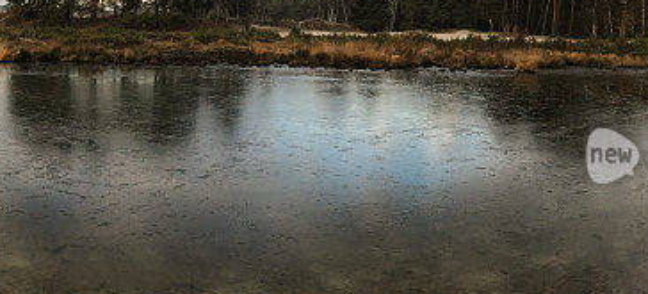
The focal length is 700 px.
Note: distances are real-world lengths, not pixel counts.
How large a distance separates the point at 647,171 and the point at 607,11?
5875cm

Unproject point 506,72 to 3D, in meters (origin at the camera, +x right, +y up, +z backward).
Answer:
(8.62, 3.57, -34.38)

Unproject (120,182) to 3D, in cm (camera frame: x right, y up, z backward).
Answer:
(-288, -50, -966)

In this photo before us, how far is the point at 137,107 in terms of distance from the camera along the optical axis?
17.6 meters

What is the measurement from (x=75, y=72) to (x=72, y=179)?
19.6 m

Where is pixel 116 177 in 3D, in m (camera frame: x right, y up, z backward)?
(-3.03, -0.44, -9.97)

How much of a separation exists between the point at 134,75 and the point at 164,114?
447 inches

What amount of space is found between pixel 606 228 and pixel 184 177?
559 cm

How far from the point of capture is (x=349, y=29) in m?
77.0

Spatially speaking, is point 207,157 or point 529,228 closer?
point 529,228

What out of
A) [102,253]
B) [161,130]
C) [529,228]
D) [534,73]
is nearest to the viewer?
[102,253]

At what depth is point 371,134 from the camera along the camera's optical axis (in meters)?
14.4

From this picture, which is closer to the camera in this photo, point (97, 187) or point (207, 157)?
point (97, 187)

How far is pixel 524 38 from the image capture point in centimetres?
5452

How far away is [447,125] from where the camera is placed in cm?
1593

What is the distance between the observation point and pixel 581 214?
29.5 feet

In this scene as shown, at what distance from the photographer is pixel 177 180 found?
9.88 metres

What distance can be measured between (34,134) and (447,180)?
793cm

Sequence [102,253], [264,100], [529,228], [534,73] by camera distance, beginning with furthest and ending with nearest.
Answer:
1. [534,73]
2. [264,100]
3. [529,228]
4. [102,253]

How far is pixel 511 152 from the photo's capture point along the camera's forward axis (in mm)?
12969

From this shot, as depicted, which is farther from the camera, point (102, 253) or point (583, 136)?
point (583, 136)

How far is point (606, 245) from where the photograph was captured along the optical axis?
7833mm

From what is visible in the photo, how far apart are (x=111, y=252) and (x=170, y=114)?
32.3ft
